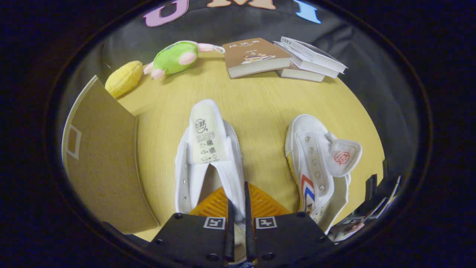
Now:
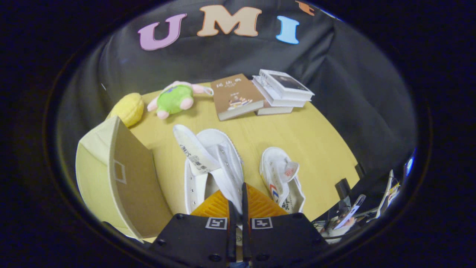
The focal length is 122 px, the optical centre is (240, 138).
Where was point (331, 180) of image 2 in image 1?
[362, 175]
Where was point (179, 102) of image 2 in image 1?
[178, 57]
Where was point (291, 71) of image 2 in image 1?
[316, 45]
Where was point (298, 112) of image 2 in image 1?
[329, 85]
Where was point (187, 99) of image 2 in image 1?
[189, 54]
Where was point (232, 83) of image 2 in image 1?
[249, 44]
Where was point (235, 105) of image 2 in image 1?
[253, 59]
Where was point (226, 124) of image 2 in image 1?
[239, 82]
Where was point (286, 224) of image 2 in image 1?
on the gripper
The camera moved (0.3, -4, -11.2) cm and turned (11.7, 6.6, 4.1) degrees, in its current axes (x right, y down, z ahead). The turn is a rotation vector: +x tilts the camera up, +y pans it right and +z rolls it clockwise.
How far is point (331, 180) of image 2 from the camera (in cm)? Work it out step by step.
Same point in image 1: (362, 175)
Lens distortion: too large to triangulate
Estimated depth ≈ 29.7 cm
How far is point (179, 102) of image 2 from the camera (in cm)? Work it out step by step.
Same point in image 1: (178, 57)
Lens distortion: too large to triangulate
Estimated depth ≈ 34.1 cm
